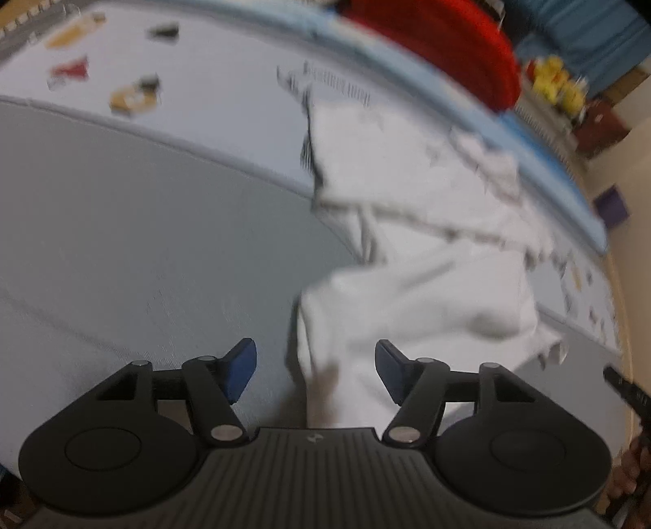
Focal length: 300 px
Pixel (342,73) lies at roughly four hundred seventy-six millimetres from the camera.
Pixel (376,107) appears at a camera distance of four hundred sixty-six millimetres.
From the camera's viewpoint, the farther of pixel (551,136) and pixel (441,99) is pixel (551,136).
In terms of distance to the camera, between pixel (124,161) and pixel (229,149) the larger belongs to pixel (229,149).
From the viewpoint of this photo, pixel (336,174) is three hundred fifty-three millimetres away.
